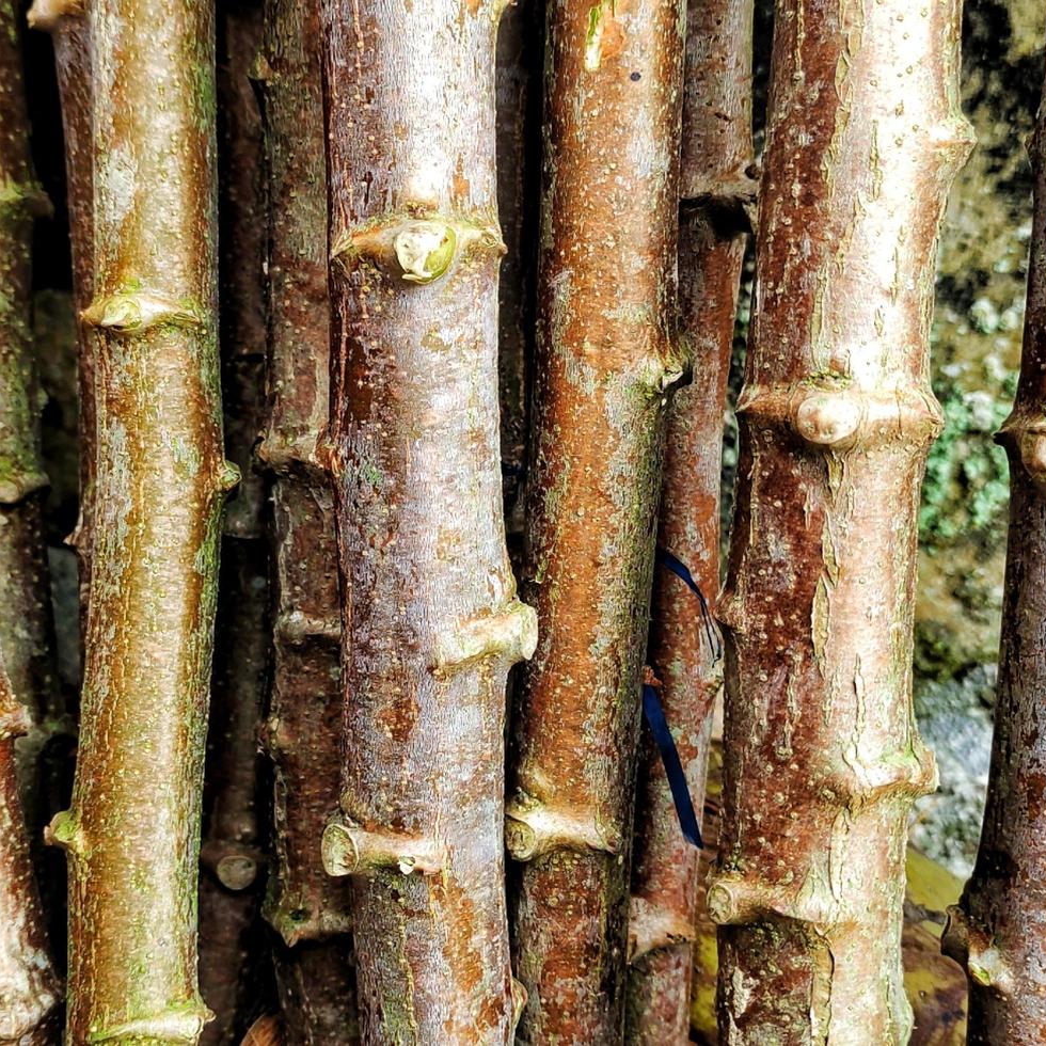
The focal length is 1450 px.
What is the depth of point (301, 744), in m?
0.282
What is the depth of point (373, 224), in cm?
22.5
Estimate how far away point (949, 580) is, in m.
0.347
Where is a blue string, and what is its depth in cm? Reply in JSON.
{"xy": [672, 763], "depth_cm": 27.6}
